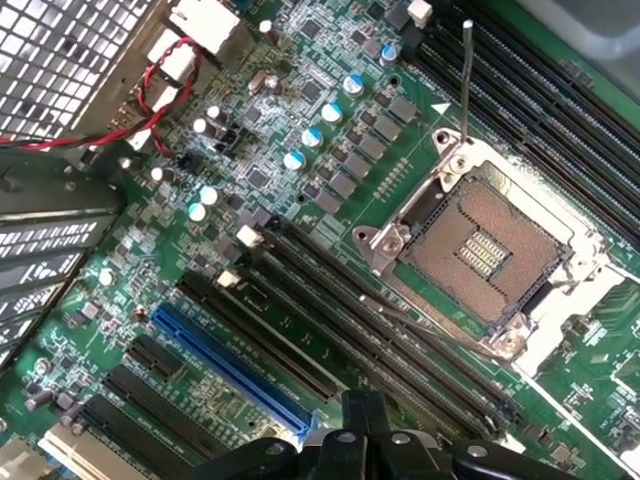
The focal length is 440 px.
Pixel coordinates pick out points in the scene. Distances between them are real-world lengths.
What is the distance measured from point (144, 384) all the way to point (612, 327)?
0.226m

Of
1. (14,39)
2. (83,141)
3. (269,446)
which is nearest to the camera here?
(269,446)

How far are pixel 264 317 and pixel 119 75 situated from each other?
4.39 inches

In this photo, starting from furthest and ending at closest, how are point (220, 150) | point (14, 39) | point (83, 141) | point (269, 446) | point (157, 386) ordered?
point (157, 386)
point (220, 150)
point (83, 141)
point (14, 39)
point (269, 446)

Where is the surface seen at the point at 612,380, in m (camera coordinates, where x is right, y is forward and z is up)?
(0.138, 0.199, -0.066)

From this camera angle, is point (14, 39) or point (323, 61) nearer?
point (14, 39)

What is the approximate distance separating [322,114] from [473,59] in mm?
70

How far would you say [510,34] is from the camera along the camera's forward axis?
0.183m

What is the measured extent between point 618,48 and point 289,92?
0.136m

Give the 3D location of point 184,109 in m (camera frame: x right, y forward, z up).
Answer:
(-0.062, 0.200, 0.060)

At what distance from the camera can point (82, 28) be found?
0.461 feet

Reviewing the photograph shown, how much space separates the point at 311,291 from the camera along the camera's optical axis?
0.674ft

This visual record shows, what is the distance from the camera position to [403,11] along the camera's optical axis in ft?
0.599

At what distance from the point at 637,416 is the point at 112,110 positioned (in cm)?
27.4

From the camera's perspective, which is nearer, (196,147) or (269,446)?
(269,446)

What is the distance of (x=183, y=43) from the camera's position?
169mm

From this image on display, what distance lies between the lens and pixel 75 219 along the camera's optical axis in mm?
176

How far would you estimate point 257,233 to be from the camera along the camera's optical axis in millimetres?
190

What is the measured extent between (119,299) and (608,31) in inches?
9.59

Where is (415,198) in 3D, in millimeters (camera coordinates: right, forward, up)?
(42, 189, 18)

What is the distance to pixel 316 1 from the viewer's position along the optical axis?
0.191 m

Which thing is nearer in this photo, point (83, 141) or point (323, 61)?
point (83, 141)

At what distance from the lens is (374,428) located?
4.60 inches
